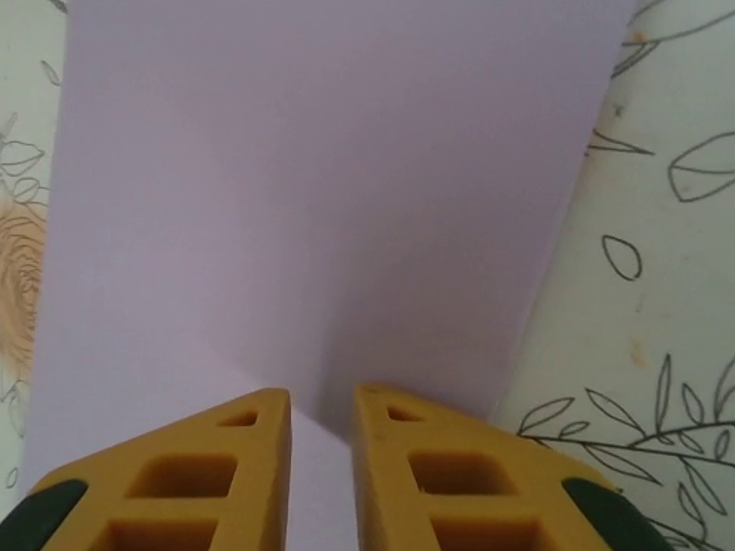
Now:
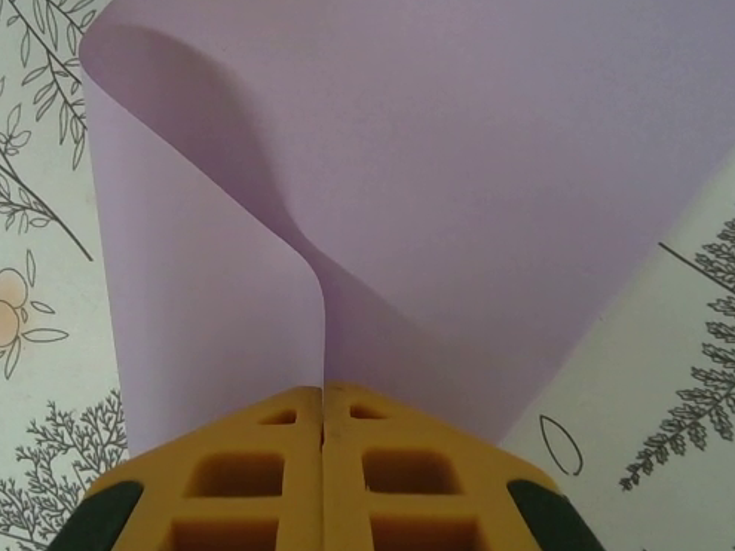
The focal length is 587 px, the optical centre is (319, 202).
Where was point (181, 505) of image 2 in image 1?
on the gripper
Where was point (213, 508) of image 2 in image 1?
on the gripper
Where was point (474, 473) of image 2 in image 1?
on the gripper
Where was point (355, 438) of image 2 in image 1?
on the gripper
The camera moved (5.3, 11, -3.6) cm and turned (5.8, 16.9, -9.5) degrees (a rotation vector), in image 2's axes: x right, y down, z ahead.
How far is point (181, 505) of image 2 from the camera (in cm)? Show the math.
Same point in image 1: it moves with the camera, so can't triangulate
Depth ≈ 6.0 cm
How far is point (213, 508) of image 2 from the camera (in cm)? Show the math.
Same point in image 1: it moves with the camera, so can't triangulate
Depth ≈ 6.0 cm
